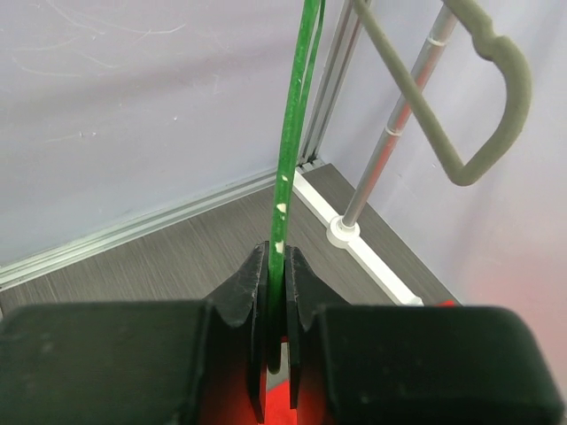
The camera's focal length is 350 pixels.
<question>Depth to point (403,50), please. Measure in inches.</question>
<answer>Looks like 20.9in.</answer>
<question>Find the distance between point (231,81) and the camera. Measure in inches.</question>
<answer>Around 21.2in.</answer>
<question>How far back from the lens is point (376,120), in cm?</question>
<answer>62.6cm from the camera.</answer>
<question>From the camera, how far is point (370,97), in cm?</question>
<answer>Maybe 61.8cm.</answer>
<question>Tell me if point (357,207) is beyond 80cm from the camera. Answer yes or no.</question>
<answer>no</answer>
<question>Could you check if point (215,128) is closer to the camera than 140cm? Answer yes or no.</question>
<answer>yes</answer>
